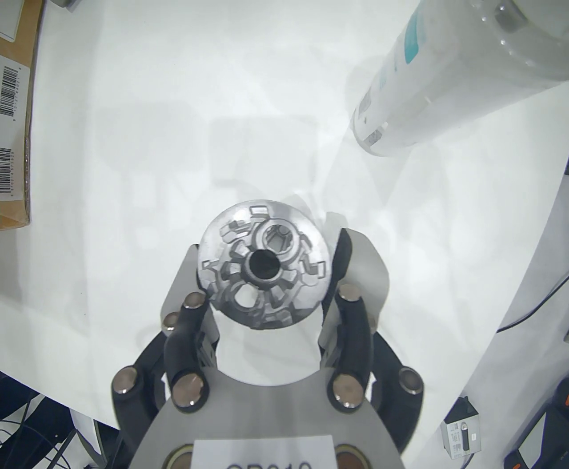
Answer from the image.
Q: which is nearer, the spot at (101, 231) or the spot at (494, 218)
A: Of the spot at (101, 231) and the spot at (494, 218), the one in front from the camera's view is the spot at (494, 218).
Q: What's the distance from my viewpoint to the table seen at (177, 132) in centimetres?
A: Relative to the camera, the table seen at (177, 132) sits at a depth of 13.2 cm.
Q: Report the depth value at the spot at (279, 39). Report lengths in centimetres.
A: The camera sees the spot at (279, 39) at a depth of 11.5 cm.
